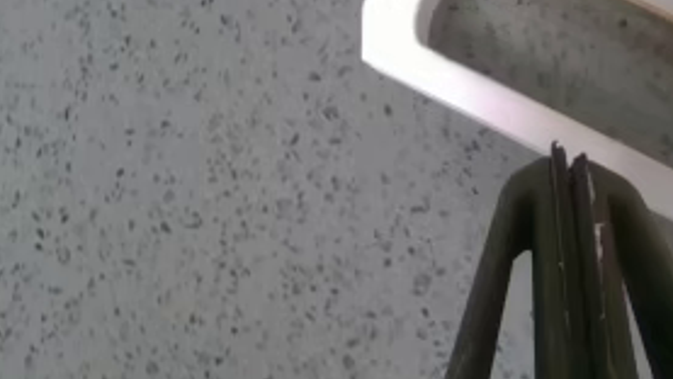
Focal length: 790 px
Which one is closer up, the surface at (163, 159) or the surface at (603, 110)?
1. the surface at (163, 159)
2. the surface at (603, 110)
2
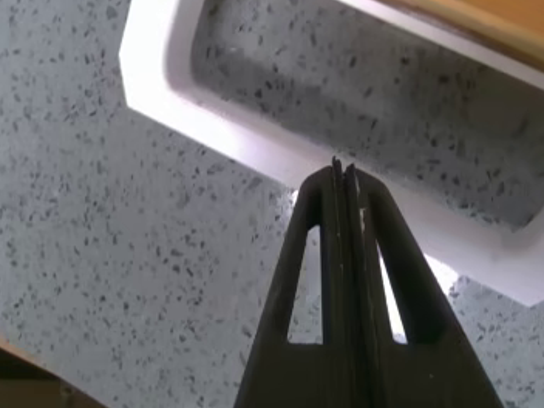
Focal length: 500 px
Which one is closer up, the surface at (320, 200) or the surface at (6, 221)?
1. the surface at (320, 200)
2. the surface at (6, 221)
1
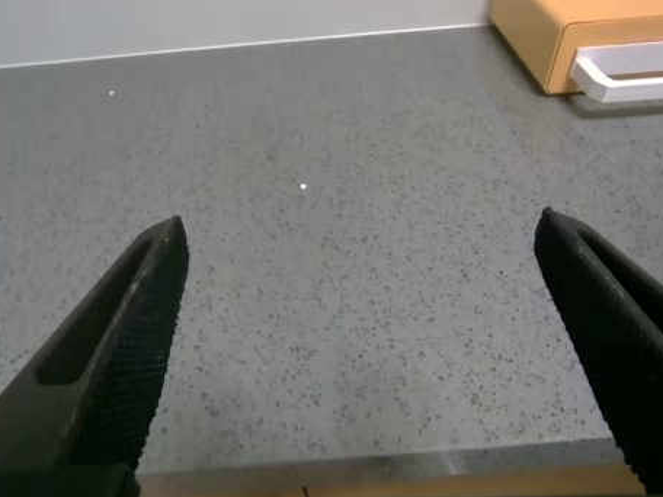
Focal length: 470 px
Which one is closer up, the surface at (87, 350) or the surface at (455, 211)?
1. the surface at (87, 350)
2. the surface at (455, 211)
1
